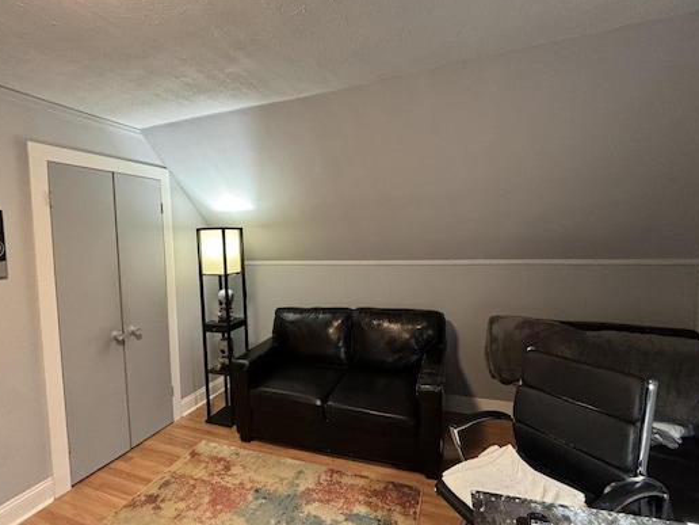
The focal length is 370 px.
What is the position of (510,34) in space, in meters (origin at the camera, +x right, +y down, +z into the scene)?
(0.68, -0.98, 1.63)

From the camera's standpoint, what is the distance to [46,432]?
2.12 m

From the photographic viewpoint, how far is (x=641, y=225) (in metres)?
2.60

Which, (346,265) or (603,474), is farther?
(346,265)

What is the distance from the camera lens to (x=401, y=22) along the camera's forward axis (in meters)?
1.47

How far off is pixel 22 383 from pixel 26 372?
0.20 ft

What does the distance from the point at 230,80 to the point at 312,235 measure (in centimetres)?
156

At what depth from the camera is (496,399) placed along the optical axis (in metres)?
3.24

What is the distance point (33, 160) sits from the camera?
2010 mm

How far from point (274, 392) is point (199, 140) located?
1940mm

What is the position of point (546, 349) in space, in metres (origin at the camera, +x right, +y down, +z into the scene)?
(1.21, 0.54, 2.35)

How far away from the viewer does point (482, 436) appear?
2875 mm

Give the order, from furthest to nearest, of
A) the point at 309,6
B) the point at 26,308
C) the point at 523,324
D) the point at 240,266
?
1. the point at 240,266
2. the point at 523,324
3. the point at 26,308
4. the point at 309,6

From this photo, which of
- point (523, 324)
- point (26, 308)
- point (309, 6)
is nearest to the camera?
point (309, 6)

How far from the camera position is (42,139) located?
2094 millimetres

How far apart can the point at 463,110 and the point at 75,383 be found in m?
2.93

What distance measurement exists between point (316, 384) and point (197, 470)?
0.98 meters

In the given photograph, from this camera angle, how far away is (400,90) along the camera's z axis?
206 centimetres

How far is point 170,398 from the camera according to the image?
10.0ft

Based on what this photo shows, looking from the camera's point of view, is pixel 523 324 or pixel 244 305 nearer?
pixel 523 324

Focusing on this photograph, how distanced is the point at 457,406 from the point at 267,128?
2.80 m

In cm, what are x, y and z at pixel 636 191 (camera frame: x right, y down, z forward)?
(176, -44, 239)

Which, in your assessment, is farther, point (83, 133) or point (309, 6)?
point (83, 133)
